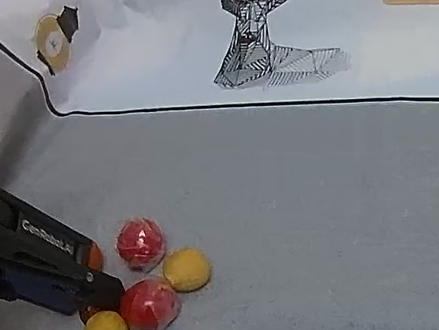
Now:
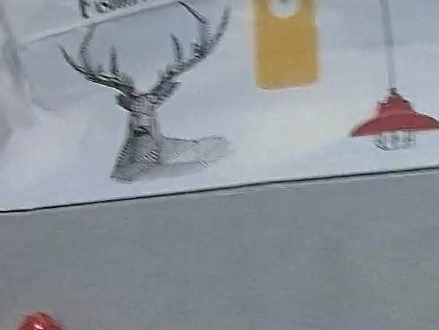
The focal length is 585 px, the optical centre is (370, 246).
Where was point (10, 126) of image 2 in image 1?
[99, 26]
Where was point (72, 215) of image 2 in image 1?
[172, 119]
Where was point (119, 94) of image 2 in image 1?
out of view
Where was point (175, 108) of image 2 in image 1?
[288, 16]
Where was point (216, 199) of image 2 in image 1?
[339, 111]
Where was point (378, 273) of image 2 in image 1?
out of view
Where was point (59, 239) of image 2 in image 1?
[158, 144]
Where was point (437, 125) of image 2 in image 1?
out of view
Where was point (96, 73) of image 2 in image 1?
out of view
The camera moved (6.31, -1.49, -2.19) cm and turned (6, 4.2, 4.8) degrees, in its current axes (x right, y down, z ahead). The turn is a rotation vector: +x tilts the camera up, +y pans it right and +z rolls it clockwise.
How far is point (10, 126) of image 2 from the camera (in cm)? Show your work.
In image 1: (99, 26)
Lens distortion: too large to triangulate
Estimated depth ≈ 54.7 cm
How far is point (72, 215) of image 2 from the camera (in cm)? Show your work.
In image 1: (172, 119)
Lens distortion: too large to triangulate
Estimated depth ≈ 47.5 cm
